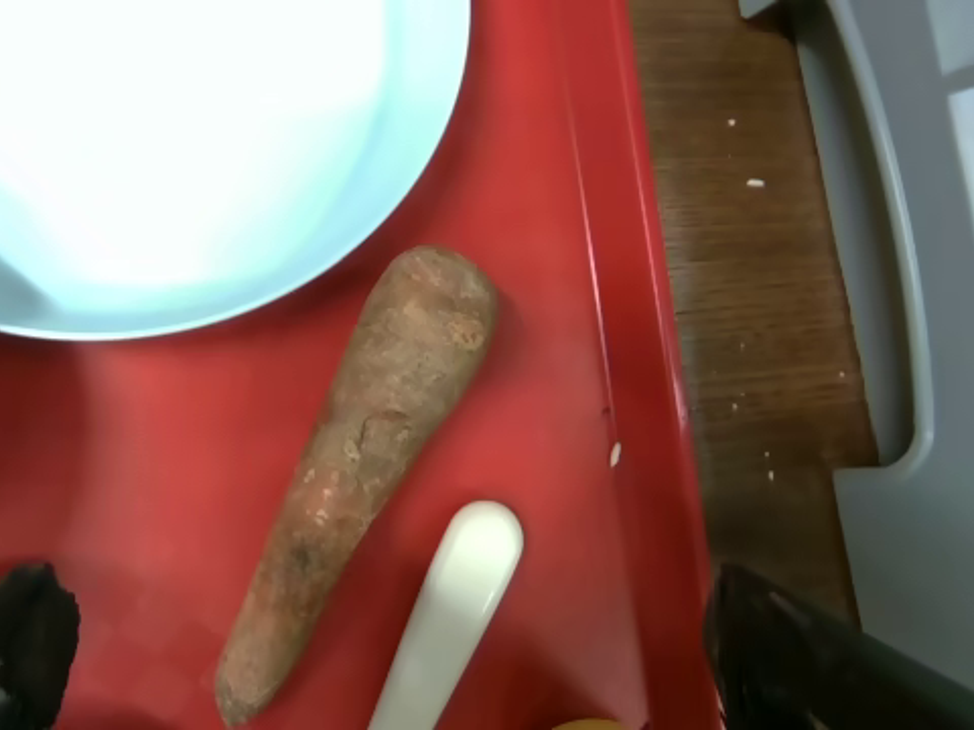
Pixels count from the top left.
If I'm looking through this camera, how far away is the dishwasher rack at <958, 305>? About 172 mm.
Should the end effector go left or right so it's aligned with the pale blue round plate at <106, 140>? Left.
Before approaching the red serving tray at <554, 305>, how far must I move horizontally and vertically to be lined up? 49 mm to the right, 3 mm up.
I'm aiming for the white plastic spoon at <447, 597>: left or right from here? Right.
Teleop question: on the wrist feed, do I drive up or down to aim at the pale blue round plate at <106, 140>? Up.
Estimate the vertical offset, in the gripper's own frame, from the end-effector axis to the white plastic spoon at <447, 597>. 58 mm down.
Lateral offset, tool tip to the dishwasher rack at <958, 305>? 151 mm to the right.
